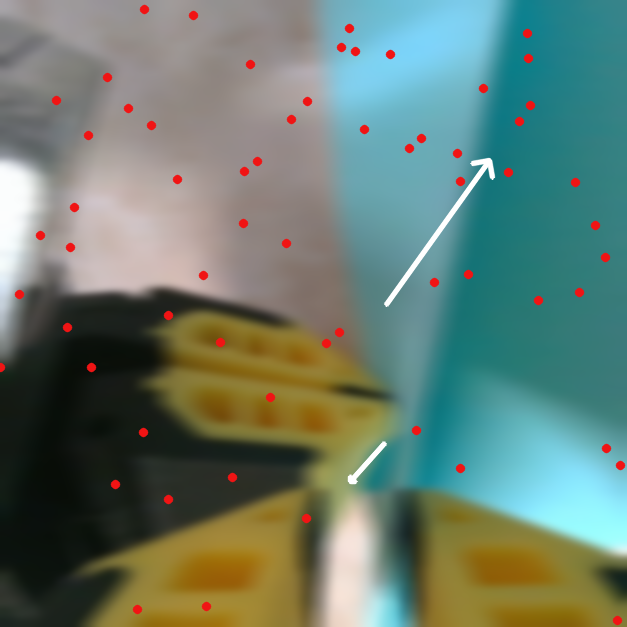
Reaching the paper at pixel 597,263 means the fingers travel 45 mm right, 39 mm up and 25 mm forward.
